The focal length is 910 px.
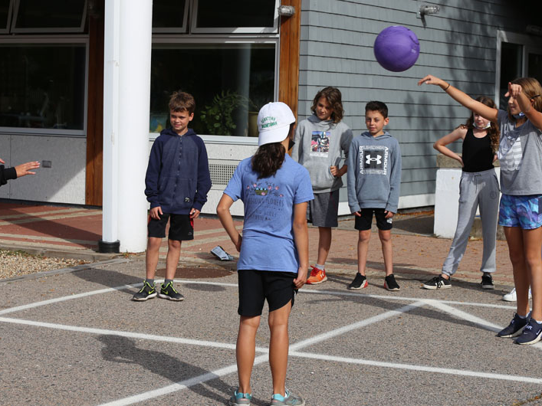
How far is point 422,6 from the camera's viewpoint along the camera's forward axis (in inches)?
610

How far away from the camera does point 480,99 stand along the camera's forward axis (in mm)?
8439

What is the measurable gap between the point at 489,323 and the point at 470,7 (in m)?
10.6

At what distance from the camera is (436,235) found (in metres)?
12.5

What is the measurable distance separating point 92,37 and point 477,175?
27.9 ft

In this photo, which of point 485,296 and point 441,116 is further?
point 441,116

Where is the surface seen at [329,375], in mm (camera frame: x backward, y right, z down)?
(-5665, 363, 1078)

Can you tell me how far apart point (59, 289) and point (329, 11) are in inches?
280

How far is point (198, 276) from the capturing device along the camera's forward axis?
30.7 ft

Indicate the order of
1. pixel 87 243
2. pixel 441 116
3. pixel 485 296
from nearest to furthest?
pixel 485 296 < pixel 87 243 < pixel 441 116

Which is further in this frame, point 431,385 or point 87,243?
point 87,243

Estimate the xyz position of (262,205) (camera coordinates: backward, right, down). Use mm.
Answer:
(-5004, -47, 15)

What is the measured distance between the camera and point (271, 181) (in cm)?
500

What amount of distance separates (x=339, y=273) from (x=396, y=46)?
2744 millimetres

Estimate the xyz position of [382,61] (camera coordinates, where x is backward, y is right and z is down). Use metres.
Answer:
(-8.05, 0.99, -1.25)

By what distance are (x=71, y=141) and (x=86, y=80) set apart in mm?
1068

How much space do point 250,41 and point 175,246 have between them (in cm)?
656

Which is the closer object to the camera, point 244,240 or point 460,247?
point 244,240

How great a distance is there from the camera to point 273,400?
4.91 m

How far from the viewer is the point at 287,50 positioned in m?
13.6

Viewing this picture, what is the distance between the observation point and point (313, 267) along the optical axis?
30.0 ft

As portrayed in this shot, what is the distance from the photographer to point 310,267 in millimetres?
9862

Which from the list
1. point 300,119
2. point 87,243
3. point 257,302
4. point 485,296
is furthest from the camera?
point 300,119
